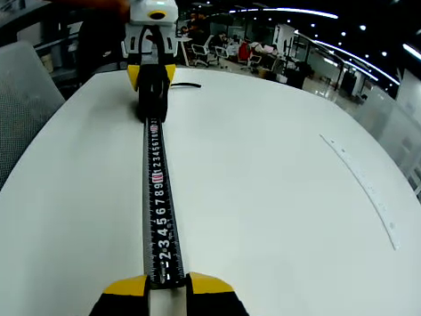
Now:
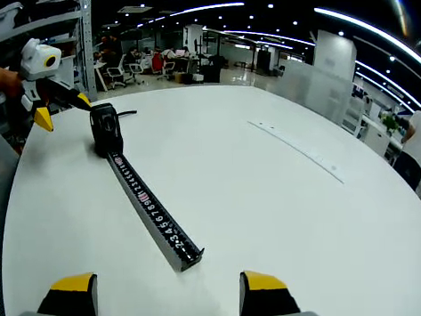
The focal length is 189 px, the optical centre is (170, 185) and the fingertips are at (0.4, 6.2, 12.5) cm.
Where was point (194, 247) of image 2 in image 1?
[180, 268]
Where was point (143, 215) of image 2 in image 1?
[145, 200]
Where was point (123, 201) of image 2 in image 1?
[135, 177]
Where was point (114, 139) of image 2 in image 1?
[157, 102]
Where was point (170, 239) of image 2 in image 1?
[158, 243]
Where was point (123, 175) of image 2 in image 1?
[149, 146]
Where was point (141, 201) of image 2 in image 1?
[151, 181]
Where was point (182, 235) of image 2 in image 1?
[174, 244]
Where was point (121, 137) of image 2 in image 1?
[166, 102]
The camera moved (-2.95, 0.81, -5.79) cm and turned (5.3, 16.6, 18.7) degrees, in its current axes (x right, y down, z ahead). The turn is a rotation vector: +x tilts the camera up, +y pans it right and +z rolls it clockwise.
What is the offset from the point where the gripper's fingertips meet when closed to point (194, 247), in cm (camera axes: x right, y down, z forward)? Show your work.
Same point in image 1: (180, 268)
Lens distortion: small
With the camera's turn undone = (180, 268) rotated by (-5.3, -16.6, -18.7) degrees = (155, 291)
Parallax in y = 291 - 247 = 44 px
Pixels from centre = 291 - 185 = 106 px
Depth = (focal length · move down - pixels from centre · move ahead) / parallax = (189 · 0.81 - 106 · (-5.79)) / 44 = (153.09 - (-613.74)) / 44 = 766.83 / 44 = 17.4 cm
Right of the camera ≈ 2.4 cm
Down from the camera ≈ 6.0 cm
Offset = (right, down, depth) - fingertips = (2.4, 6.0, 17.4) - (0.4, 6.2, 12.5) = (2.0, -0.2, 4.9) cm
Would the fingertips close on that exact spot? no
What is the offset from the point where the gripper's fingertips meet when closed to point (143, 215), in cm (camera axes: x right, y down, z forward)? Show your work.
Same point in image 1: (145, 200)
Lens distortion: small
With the camera's turn undone = (145, 200) rotated by (-5.3, -16.6, -18.7) degrees = (96, 237)
Parallax in x = 96 - 143 = -47 px
Pixels from centre = 96 - 170 = -74 px
Depth = (focal length · move right - pixels from centre · move ahead) / parallax = (189 · (-2.95) - (-74) · (-5.79)) / (-47) = (-557.55 - 428.46) / (-47) = -986.01 / (-47) = 21.0 cm
Right of the camera = (x - centre x) · depth / focal length = (143 - 170) · 21.0 / 189 = -3.0 cm
Down from the camera = (y - centre y) · depth / focal length = (215 - 185) · 21.0 / 189 = 3.3 cm
Offset = (right, down, depth) - fingertips = (-3.0, 3.3, 21.0) - (0.4, 6.2, 12.5) = (-3.4, -2.9, 8.5) cm
Would the fingertips close on that exact spot? no
